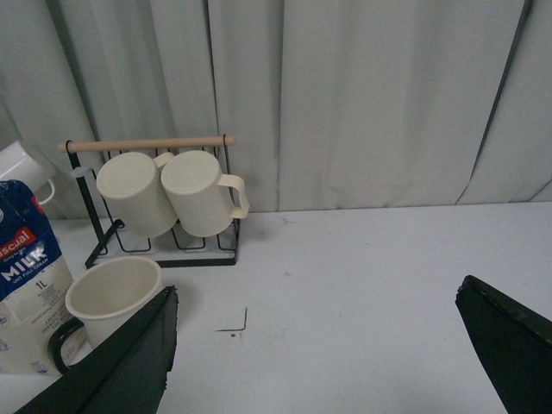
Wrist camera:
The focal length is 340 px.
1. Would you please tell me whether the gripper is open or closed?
It is open.
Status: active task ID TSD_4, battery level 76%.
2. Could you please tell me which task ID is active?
The active task ID is TSD_4.
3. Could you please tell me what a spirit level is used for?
A spirit level is used to check whether a surface is perfectly horizontal or vertical.
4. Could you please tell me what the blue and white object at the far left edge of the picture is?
It is a milk carton.
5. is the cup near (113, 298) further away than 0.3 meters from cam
Yes.
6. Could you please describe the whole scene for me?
A white tabletop stands in front of pale grey curtains, with dark gripper fingers reaching in from the lower left and lower right. On the left there are several light-coloured mugs, some on a black wire rack with a wooden bar, along with a milk carton. The right side of the table is mostly empty.
